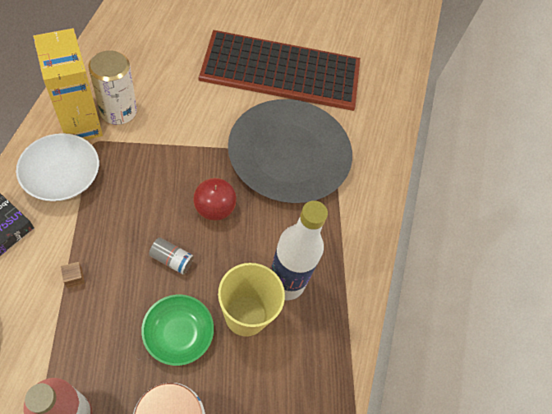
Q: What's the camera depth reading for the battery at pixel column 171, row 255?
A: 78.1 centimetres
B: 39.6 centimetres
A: A
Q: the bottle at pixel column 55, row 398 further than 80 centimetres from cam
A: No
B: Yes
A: A
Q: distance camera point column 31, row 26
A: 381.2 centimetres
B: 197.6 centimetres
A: B
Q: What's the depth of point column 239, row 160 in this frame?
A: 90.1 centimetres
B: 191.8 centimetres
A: A
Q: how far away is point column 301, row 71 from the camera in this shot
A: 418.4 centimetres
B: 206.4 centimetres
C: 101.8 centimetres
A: C
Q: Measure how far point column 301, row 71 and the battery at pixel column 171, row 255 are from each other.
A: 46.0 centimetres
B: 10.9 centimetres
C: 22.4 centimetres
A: A
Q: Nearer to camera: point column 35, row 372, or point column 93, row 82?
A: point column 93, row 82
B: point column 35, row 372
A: B
